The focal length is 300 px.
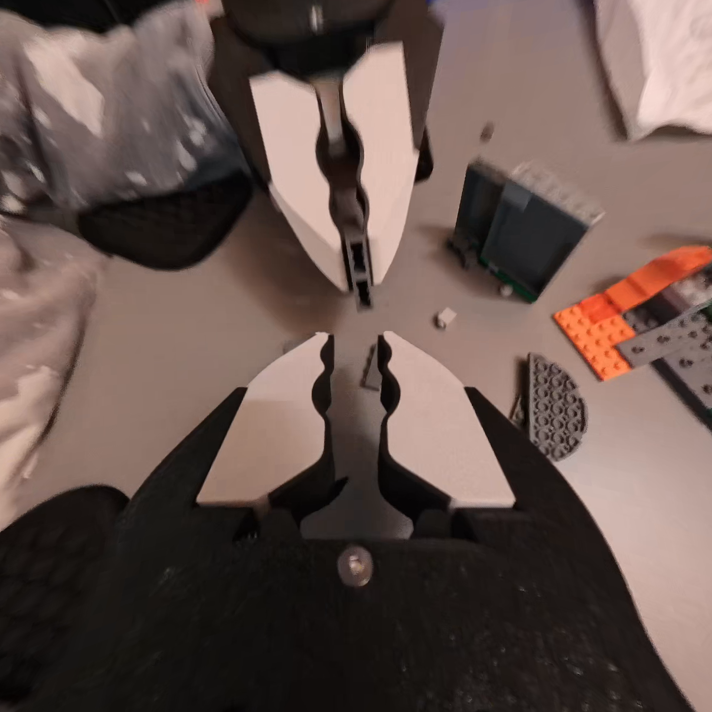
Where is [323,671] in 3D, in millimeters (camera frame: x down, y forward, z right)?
(41, 39, -4)

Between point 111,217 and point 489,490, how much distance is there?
36.5cm

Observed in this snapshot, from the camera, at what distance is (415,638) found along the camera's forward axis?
0.042 m

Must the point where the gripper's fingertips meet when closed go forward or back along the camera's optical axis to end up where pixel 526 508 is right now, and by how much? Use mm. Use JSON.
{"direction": "back", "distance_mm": 82}

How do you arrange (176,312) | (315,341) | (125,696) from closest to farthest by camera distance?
(125,696) < (315,341) < (176,312)

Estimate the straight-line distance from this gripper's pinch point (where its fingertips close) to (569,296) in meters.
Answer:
0.155

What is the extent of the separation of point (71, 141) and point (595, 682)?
15.47 inches

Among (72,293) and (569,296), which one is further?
(72,293)

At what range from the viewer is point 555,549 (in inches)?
2.17

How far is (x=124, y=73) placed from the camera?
21.8cm

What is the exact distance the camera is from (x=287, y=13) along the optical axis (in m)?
0.119

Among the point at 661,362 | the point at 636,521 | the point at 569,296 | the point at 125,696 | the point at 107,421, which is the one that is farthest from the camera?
the point at 107,421

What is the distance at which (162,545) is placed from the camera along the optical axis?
0.183ft

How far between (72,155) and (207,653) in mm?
361

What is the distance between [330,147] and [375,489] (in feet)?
0.619

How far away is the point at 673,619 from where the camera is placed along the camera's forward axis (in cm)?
13.4

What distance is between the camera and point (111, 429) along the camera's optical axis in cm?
21.6

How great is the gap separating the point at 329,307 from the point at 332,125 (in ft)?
0.363

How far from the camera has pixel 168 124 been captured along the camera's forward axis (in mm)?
231

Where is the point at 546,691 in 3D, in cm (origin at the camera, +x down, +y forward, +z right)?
(4.2, 3.8, 2.4)

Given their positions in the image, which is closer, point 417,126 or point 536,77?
point 417,126

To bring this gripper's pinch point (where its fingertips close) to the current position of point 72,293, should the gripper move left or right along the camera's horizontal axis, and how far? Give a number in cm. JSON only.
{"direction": "left", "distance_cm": 24.0}

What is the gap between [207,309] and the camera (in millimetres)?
243

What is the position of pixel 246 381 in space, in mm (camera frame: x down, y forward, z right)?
(18, 213, -78)

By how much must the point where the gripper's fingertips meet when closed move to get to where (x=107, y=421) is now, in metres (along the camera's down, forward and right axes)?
(0.057, 0.075, -0.182)

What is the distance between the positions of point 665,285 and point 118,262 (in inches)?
16.29

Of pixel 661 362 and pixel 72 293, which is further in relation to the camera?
pixel 72 293
